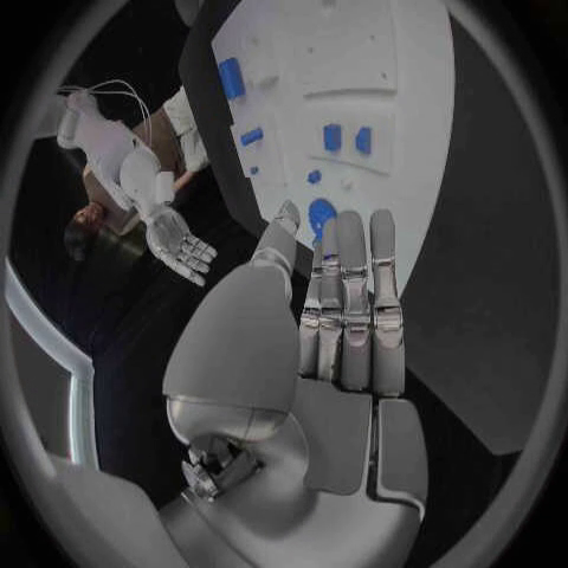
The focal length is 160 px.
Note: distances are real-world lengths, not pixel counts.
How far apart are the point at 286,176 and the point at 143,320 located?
1281 mm

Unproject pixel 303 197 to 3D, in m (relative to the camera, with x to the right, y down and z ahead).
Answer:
(0.028, -0.118, 0.257)

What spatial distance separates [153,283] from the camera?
1.065 meters

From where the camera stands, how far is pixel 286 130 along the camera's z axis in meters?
0.193

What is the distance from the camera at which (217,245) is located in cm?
105.4

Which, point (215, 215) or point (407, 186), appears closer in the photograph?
point (407, 186)

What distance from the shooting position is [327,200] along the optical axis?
0.216m

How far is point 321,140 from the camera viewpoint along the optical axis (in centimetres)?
16.3

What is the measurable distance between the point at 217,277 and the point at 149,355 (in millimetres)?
602

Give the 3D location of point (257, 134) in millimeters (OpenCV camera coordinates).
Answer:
(-47, -190, 211)

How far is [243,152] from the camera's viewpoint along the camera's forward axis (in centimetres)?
29.1

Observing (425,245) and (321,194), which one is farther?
(321,194)

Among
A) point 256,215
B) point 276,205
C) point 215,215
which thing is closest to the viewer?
point 276,205

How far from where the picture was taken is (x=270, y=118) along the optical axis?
0.193 metres

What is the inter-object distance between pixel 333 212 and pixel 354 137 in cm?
9.1

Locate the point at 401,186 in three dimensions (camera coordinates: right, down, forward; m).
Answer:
(0.118, -0.080, 0.128)

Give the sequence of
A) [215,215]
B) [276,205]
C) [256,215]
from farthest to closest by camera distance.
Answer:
[215,215] → [256,215] → [276,205]

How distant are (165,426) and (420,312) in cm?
100.5

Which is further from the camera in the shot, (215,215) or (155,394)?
(215,215)

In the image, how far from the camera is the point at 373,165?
0.133 meters

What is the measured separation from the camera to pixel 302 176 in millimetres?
231

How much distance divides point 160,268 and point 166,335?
0.574m

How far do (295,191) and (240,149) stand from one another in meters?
0.155
